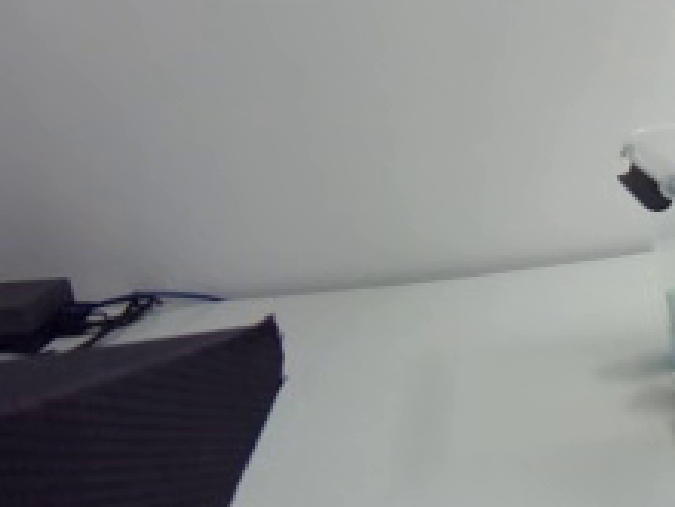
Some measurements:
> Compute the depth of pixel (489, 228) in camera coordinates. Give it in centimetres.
About 77.2 centimetres from the camera.
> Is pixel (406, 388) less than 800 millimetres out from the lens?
yes
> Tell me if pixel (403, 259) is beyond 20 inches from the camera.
yes
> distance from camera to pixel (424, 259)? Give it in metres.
Close to 0.797 metres.
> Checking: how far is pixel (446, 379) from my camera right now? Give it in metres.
It's about 0.550 metres away.
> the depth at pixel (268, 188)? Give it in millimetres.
807 millimetres, roughly.
